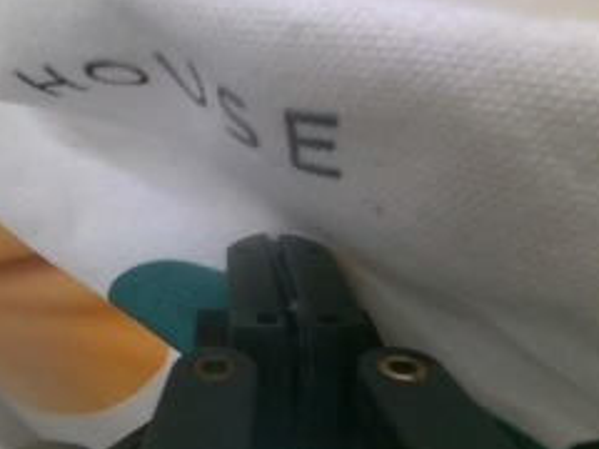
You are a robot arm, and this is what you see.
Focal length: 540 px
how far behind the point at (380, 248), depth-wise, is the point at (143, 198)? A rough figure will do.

0.03 meters.

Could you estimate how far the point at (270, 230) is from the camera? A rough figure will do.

0.11 meters.

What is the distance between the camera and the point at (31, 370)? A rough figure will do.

0.16 meters.

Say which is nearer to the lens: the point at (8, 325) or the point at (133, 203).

The point at (133, 203).

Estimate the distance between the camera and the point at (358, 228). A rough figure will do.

0.08 meters.

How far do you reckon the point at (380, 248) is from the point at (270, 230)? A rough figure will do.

0.03 meters.

